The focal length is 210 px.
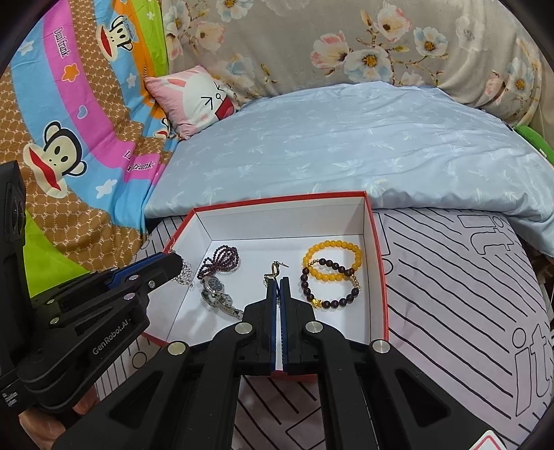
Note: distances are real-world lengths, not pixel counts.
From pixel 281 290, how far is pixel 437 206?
0.269m

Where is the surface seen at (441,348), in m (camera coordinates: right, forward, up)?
(0.148, 0.131, -0.105)

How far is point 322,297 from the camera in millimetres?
209

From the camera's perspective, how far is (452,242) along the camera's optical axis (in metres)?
0.204

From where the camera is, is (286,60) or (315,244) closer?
(315,244)

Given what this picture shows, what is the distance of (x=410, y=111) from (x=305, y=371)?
0.740m

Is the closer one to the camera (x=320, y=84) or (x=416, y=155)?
(x=416, y=155)

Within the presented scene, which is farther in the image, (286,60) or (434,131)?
(286,60)

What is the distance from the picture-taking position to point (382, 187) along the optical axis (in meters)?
0.261

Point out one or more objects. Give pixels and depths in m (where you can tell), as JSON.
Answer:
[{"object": "dark bead bracelet", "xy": [329, 284]}, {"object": "gold-hooked earring", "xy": [275, 268]}, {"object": "cartoon monkey blanket", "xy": [69, 138]}, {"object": "silver watch", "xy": [216, 293], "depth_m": 0.235}, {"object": "pink rabbit pillow", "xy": [194, 97], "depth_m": 0.702}]

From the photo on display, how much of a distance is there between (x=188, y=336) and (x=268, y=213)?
0.177 m

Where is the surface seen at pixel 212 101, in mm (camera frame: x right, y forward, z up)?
(-283, 769, 564)

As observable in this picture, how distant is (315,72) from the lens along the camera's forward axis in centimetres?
75.4

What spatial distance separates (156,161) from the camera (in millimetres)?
501

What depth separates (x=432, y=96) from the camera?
590mm

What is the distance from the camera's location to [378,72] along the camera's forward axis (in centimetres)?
67.4

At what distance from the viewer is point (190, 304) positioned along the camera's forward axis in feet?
0.792

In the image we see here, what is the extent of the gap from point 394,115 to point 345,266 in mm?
519
